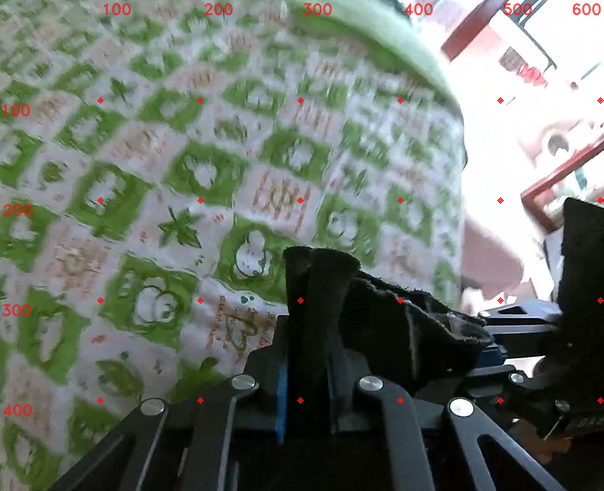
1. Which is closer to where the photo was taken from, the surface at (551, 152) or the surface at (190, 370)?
That would be the surface at (190, 370).
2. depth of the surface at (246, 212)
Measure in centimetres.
Looks like 16.4 centimeters.
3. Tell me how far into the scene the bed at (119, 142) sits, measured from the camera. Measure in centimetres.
Approximately 15.4 centimeters.
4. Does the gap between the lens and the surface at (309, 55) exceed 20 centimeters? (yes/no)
yes
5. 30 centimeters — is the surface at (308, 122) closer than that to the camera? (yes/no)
yes
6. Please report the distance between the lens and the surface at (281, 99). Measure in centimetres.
That's 21.0 centimeters.
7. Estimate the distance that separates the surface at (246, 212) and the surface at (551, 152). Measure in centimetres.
About 322.7 centimeters.
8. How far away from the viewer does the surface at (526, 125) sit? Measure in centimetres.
Roughly 213.7 centimeters from the viewpoint.
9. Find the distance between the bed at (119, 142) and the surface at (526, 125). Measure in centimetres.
They're about 326.3 centimeters apart.
